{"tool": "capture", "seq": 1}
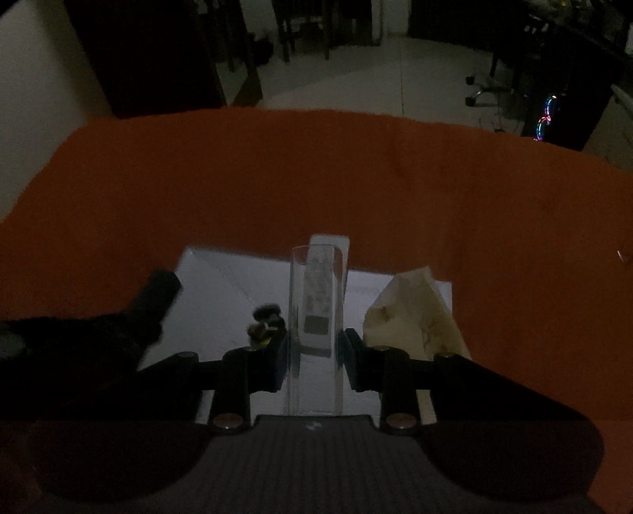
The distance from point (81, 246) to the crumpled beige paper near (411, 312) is 592 millimetres.
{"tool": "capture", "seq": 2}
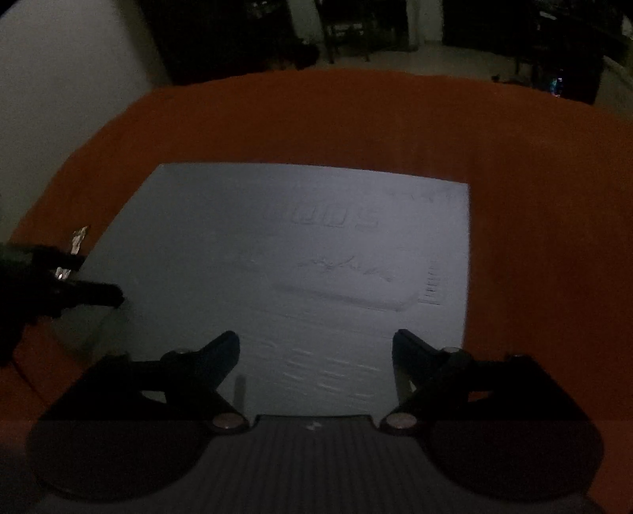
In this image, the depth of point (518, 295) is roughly 270 millimetres.
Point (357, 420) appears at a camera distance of 59 millimetres.
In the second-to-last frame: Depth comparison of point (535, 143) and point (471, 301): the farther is point (535, 143).
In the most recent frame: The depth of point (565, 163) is 354 millimetres.
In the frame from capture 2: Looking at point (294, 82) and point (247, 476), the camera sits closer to point (247, 476).
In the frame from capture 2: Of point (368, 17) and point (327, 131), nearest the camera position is point (327, 131).
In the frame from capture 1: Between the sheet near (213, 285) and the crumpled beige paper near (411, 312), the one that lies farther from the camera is the sheet.
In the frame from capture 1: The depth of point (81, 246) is 446 millimetres.
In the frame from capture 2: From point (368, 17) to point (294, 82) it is 2318 millimetres.
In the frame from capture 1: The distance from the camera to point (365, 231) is 406 millimetres.
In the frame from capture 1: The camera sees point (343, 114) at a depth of 545 millimetres.
